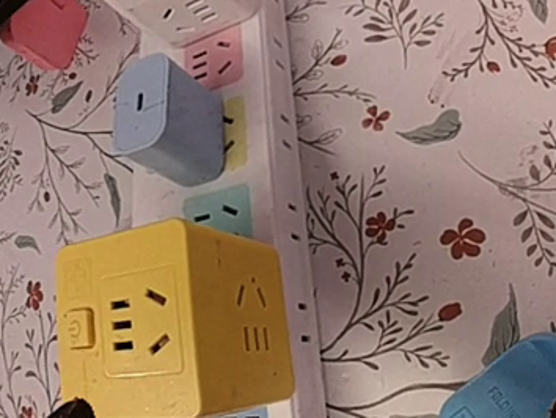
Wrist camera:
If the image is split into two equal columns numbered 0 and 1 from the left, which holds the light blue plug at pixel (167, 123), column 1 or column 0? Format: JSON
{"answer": "column 0"}
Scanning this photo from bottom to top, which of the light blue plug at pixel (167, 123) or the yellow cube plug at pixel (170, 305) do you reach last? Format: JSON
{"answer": "the light blue plug"}
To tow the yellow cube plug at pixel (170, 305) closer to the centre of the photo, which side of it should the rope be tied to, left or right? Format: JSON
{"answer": "right"}
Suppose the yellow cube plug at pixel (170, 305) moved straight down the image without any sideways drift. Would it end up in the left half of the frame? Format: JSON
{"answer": "yes"}
